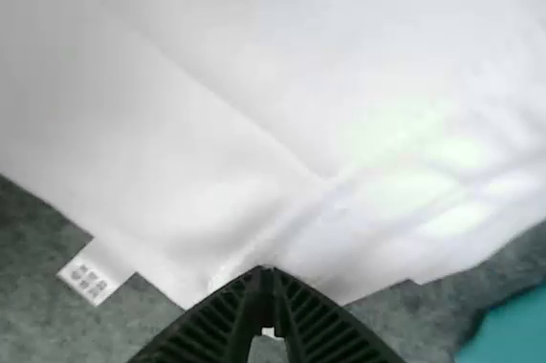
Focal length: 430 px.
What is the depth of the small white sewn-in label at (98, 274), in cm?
14.9
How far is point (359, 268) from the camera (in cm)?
14.0
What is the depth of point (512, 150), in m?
0.12
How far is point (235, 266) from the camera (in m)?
0.14
